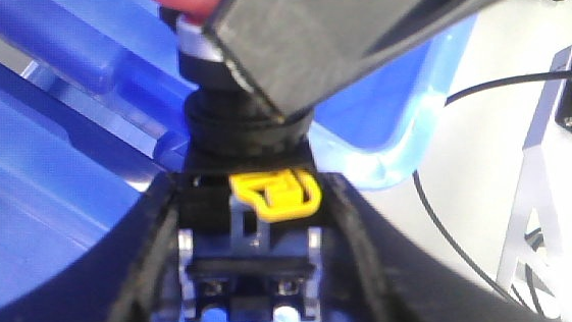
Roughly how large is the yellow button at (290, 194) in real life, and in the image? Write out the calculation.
Real span ~ 1.7 cm
Edges: (239, 199), (321, 191)
Apparent span = sqrt((321 - 239)**2 + (199 - 191)**2) = 82 px
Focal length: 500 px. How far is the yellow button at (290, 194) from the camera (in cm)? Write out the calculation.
Distance = focal length * real span / apparent span = 500 * 1.7 / 82 = 10.4 cm
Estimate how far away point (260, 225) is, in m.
0.11
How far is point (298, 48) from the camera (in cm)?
11.5
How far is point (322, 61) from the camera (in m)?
0.12
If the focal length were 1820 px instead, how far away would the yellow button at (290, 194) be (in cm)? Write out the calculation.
Distance = focal length * real span / apparent span = 1820 * 1.7 / 82 = 37.7 cm
